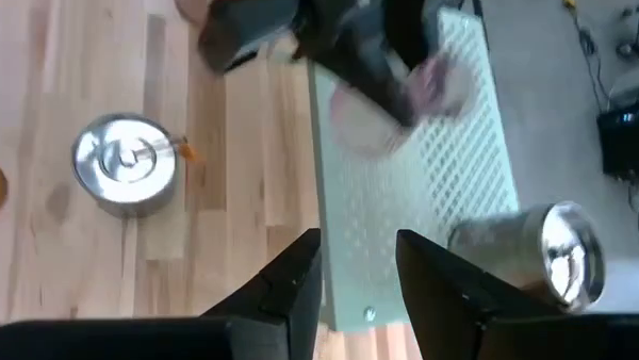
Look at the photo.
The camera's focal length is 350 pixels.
Quick one: depth of the surface at [551, 63]? Round it.
Answer:
252 centimetres.
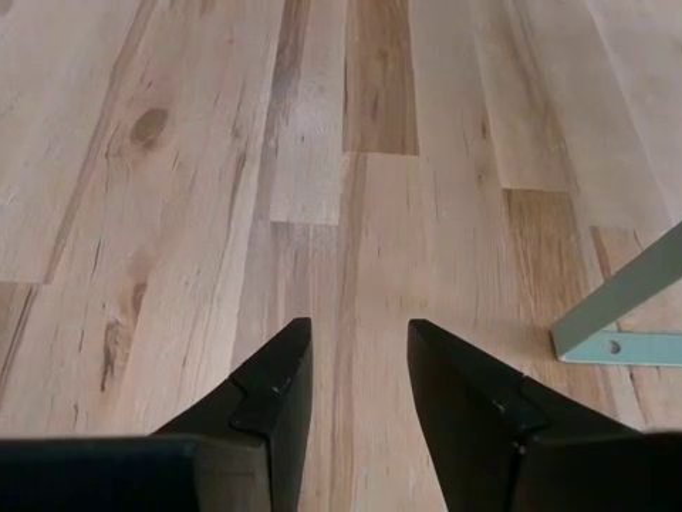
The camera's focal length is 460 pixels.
Quick one: depth of the surface at [402, 138]? Round it.
Answer:
27 centimetres.
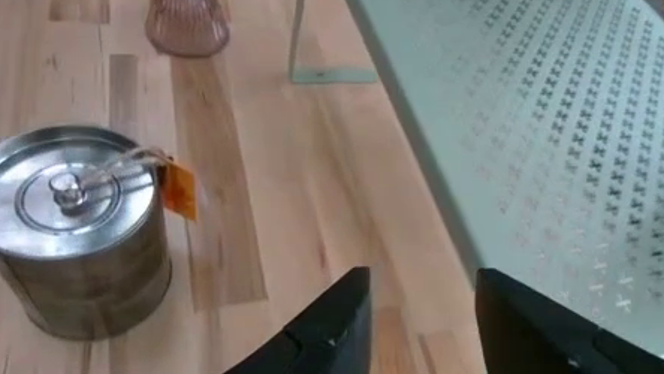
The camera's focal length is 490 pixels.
Quick one: depth of the surface at [352, 279]? Round it.
Answer:
10 centimetres.
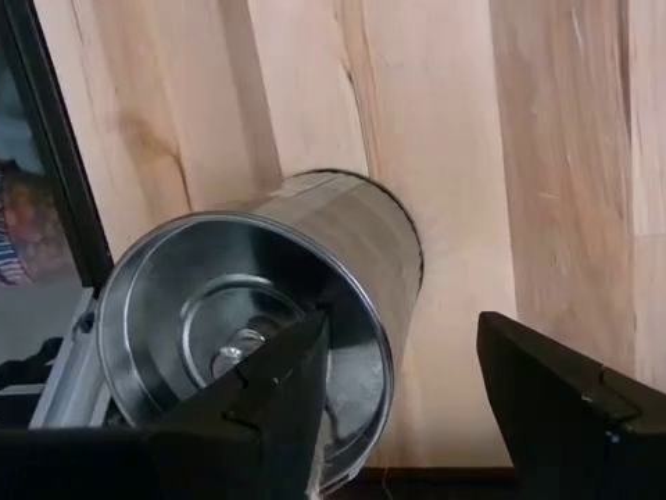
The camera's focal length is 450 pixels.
Quick one: depth of the surface at [188, 309]? Round it.
Answer:
13 centimetres.
